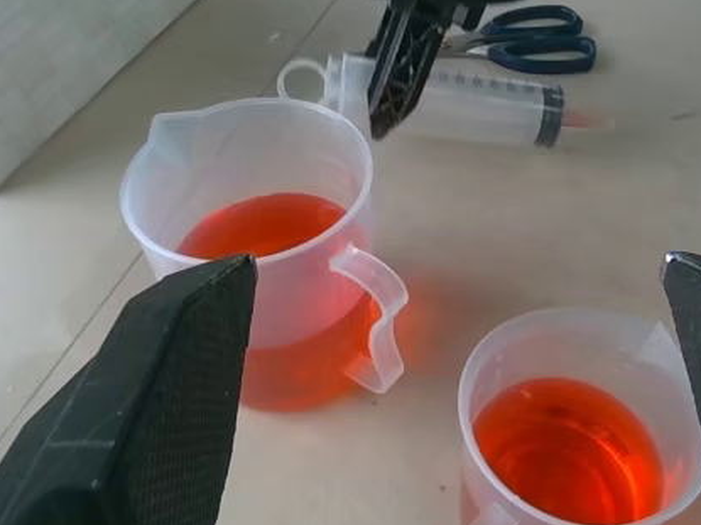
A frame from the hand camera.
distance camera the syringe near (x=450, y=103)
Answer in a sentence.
I'd say 36.4 cm.
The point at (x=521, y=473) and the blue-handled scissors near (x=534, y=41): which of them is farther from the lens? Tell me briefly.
Looks like the blue-handled scissors near (x=534, y=41).
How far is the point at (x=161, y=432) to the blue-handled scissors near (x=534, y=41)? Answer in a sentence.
That's roughly 43.5 cm.
